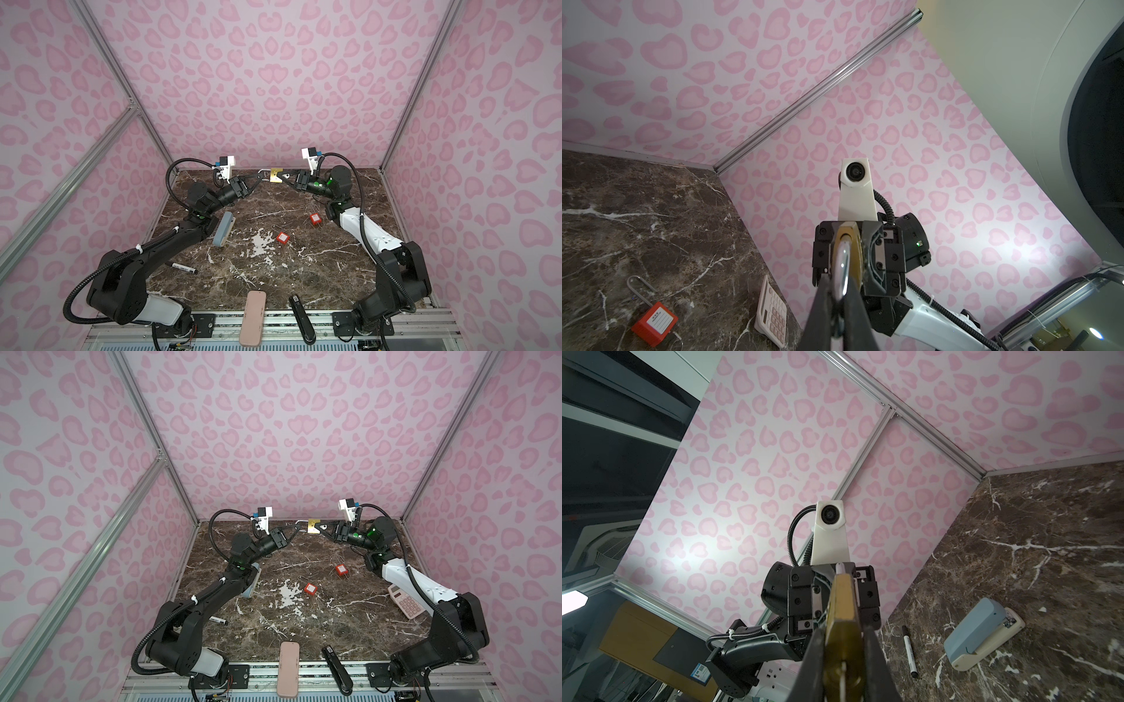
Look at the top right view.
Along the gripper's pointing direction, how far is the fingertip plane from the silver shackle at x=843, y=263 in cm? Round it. 1
